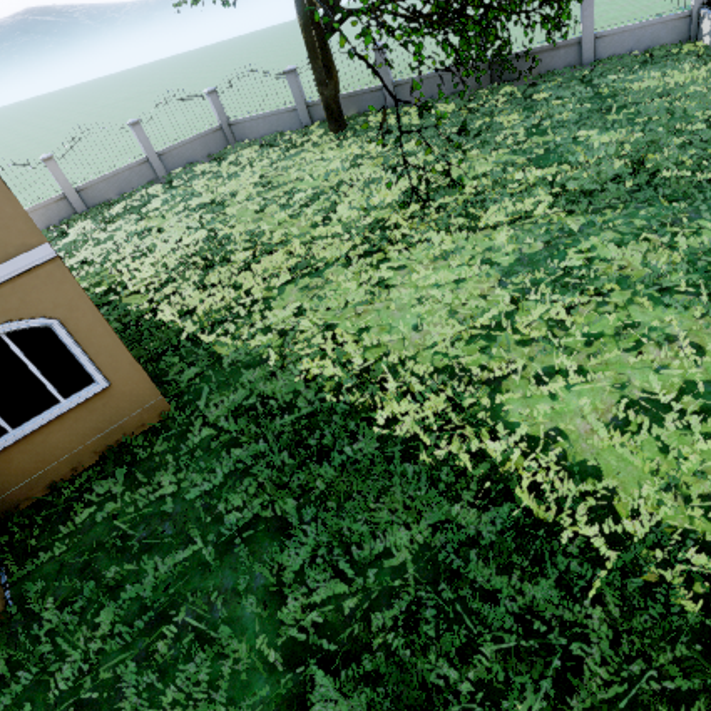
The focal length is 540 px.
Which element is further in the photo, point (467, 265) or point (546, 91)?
point (546, 91)

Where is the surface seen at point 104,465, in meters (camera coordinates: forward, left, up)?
(9.27, 4.11, -1.87)

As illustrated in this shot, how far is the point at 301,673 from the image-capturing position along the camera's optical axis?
220 inches

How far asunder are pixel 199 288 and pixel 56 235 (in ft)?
36.0

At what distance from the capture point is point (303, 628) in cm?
597

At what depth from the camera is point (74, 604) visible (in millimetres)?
7120

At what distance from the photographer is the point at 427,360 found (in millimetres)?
9132

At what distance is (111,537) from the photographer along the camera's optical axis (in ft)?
26.5

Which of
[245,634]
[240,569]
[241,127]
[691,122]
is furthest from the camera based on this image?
[241,127]

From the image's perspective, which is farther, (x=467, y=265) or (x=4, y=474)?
(x=467, y=265)

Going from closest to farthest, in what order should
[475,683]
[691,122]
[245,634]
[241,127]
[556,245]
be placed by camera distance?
[475,683], [245,634], [556,245], [691,122], [241,127]

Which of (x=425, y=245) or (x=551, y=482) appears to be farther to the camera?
(x=425, y=245)

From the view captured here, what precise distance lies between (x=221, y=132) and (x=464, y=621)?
24.3 meters

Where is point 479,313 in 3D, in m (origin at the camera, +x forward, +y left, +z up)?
(9.67, -2.29, 0.74)

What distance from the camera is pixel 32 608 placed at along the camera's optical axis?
288 inches

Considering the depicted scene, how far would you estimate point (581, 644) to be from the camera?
188 inches

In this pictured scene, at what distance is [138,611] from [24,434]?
3.69m

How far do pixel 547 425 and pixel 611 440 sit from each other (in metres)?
0.89

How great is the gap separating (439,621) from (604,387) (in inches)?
163

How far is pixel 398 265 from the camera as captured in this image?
12.1 m

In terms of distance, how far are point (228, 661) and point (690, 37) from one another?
77.1 ft

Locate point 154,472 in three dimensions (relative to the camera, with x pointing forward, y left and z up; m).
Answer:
(8.85, 3.16, -1.90)

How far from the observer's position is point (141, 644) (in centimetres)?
646
